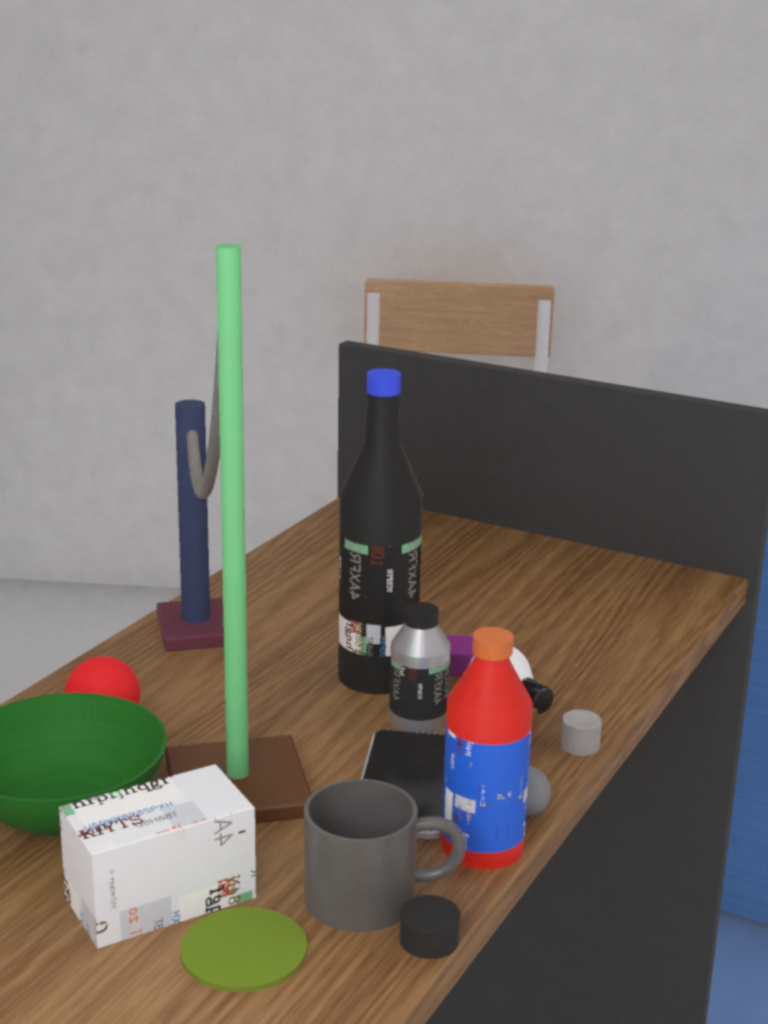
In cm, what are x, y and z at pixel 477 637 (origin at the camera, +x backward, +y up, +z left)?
(-110.3, -9.3, -6.9)

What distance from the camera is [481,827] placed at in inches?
44.49

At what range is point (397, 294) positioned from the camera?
10.916 feet

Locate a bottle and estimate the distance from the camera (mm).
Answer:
[377, 543], 1343 mm

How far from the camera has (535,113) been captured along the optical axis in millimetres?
3306

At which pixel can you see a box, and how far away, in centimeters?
(157, 854), 104.5 centimeters

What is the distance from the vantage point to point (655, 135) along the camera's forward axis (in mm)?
3301

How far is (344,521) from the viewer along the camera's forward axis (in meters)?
1.36

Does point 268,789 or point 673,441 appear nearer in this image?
point 268,789

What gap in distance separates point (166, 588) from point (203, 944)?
279.4cm

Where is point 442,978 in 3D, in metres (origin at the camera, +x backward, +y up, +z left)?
(-1.037, -0.324, -0.041)

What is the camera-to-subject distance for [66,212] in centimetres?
348.2

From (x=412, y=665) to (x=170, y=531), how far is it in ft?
8.25

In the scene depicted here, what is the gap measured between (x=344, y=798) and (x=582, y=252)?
247.6 cm

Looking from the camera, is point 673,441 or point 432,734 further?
point 673,441

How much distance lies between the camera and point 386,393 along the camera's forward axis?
1316 mm

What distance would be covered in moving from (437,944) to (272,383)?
8.659 ft

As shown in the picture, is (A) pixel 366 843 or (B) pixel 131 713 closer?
(A) pixel 366 843

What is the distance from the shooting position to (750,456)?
1.62 metres
